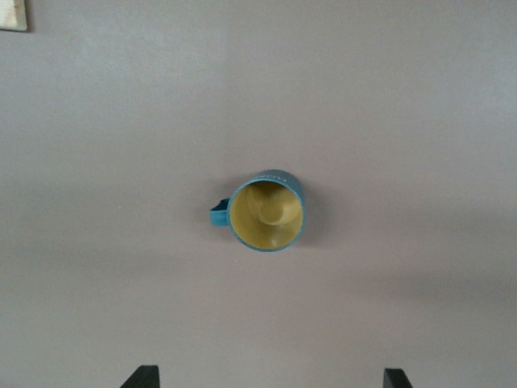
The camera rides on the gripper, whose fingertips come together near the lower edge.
<question>With 20 centimeters more along my pointing direction, would I still be short of the cup? (Y/N)</question>
<answer>Y</answer>
<question>Up or down relative to the camera picture to get the arm pointing at the cup?</question>
<answer>up</answer>
<question>is the cup on the gripper's right side
(Y/N)</question>
<answer>N</answer>
